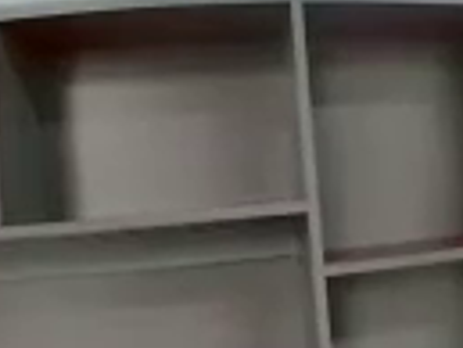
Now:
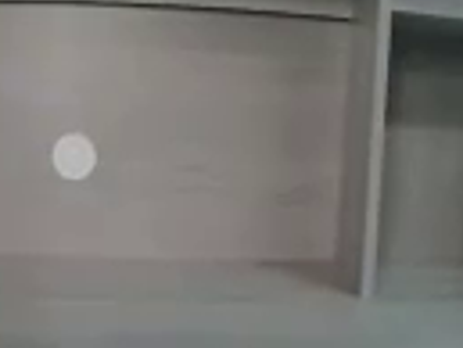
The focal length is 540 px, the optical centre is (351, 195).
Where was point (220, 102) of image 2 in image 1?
[190, 347]
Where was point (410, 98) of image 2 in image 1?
[361, 313]
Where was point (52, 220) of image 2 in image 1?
out of view
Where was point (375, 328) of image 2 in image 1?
out of view
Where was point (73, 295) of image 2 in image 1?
out of view
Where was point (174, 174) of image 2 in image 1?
out of view
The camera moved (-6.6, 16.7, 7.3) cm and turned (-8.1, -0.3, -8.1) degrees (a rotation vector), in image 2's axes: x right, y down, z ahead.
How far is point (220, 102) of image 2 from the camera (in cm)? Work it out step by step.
Same point in image 1: (190, 347)
Lens distortion: too large to triangulate
Estimated depth: about 57.6 cm
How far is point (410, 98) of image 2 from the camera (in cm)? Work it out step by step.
Same point in image 1: (361, 313)
Lens distortion: small
With the camera's turn undone = (361, 313) rotated by (8.1, 0.3, 8.1) degrees = (353, 236)
Shift in y = 236 - 98 = 138 px
Pixels from centre = 236 - 195 = 41 px
Depth = (focal length * move down - pixels from centre * move ahead) / shift = (540 * 16.7 - 41 * 7.3) / 138 = (9018 - 299.3) / 138 = 8718.7 / 138 = 63.2 cm
